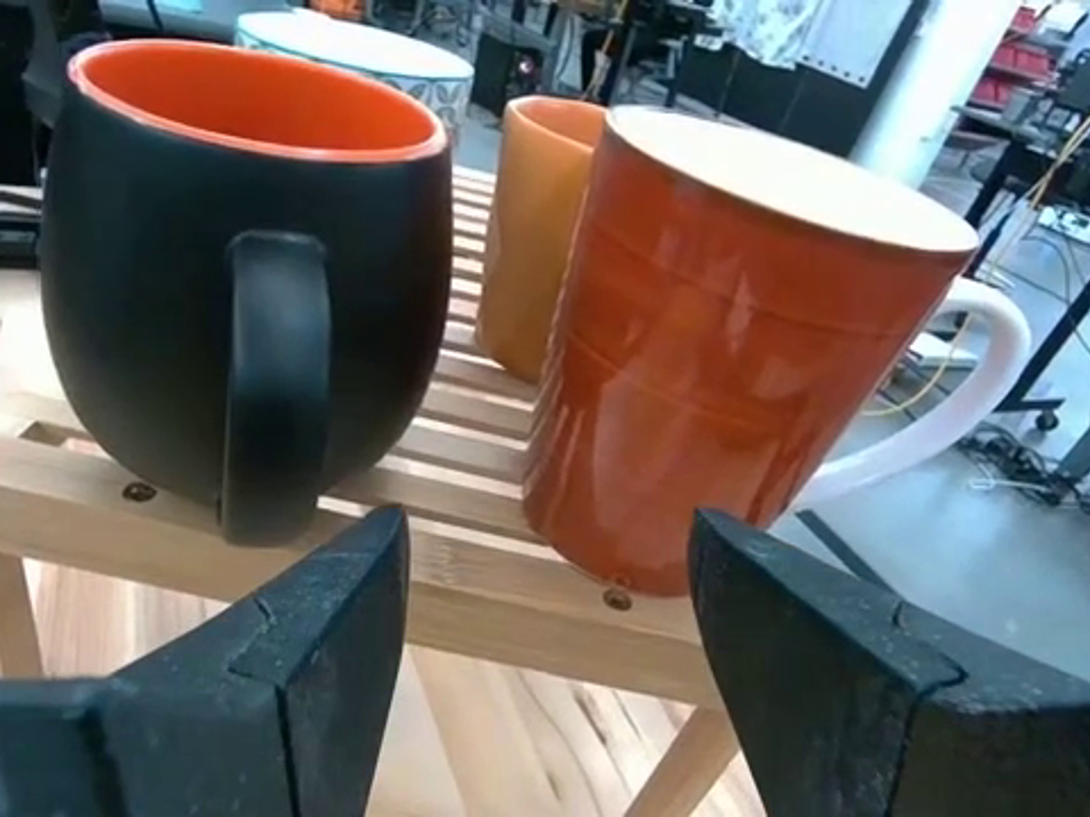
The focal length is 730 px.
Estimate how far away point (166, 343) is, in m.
0.164
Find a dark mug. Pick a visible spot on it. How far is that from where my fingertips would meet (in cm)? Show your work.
Where the fingertips would meet: pixel (555, 536), depth ≈ 10.9 cm
Dark mug: pixel (239, 271), depth ≈ 14.4 cm
Ahead = object depth - fingertip depth = 14.4 - 10.9 = 3.5 cm
Right of the fingertips ≈ -5.9 cm
Down from the fingertips ≈ -4.6 cm
Straight-line distance = √(ahead² + right² + down²) = √(3.5² + (-5.9)² + (-4.6)²) = 8.3 cm
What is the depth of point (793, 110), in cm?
492.2
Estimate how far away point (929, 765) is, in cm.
5.7
